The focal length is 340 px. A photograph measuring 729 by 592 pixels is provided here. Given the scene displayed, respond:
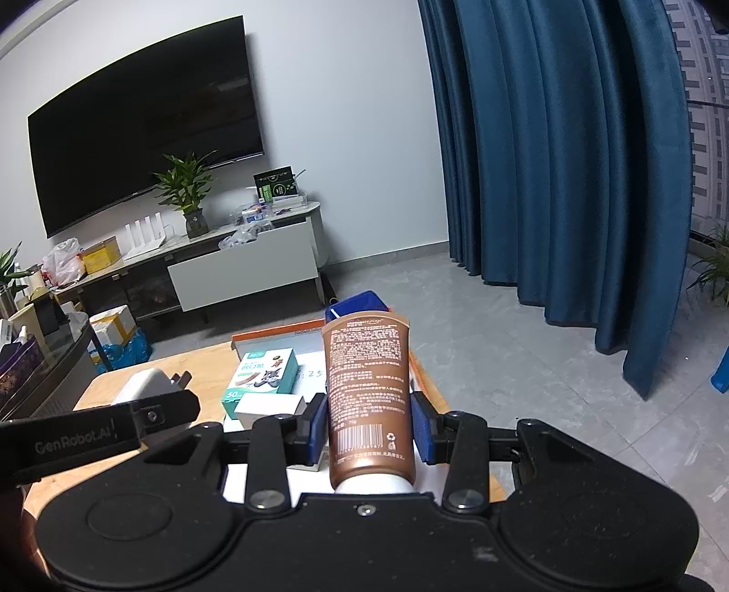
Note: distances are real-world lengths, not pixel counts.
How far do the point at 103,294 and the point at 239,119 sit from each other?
1063 millimetres

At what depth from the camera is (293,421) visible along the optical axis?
0.103 metres

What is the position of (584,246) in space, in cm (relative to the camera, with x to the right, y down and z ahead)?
(70.4, -24.2, 93.1)

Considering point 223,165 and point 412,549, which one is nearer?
point 412,549

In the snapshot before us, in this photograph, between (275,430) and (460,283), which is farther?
(460,283)

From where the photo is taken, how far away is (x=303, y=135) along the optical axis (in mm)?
1485

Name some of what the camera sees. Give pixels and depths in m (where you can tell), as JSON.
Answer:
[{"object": "brown cream tube", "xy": [369, 396], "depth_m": 0.130}, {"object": "small white box", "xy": [269, 405]}]

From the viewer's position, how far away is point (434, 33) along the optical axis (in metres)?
1.173

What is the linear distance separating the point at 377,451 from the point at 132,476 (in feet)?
0.262

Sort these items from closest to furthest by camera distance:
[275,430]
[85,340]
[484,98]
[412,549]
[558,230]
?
[412,549] < [275,430] < [85,340] < [558,230] < [484,98]

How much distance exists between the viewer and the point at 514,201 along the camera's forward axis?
4.091 ft

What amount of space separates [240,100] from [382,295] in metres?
1.184

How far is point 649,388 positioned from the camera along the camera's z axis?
687 mm

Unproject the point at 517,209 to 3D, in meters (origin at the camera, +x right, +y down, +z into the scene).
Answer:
(0.571, -0.424, 1.165)

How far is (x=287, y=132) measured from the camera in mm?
1461

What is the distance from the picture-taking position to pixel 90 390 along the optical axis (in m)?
0.463

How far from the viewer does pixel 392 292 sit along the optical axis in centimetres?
157.9

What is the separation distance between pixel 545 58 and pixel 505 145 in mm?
462
